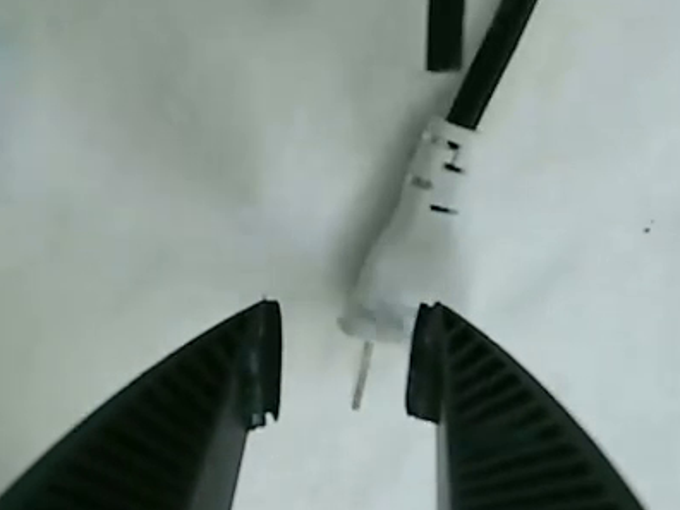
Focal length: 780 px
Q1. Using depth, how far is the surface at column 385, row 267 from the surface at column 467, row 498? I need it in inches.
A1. 2 inches

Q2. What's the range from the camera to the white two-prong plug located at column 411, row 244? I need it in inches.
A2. 6 inches

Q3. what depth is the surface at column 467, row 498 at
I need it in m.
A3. 0.09 metres

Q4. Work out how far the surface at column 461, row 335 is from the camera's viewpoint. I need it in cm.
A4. 12 centimetres

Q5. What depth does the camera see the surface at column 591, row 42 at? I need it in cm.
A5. 13 centimetres

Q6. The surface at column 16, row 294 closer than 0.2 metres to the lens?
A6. Yes

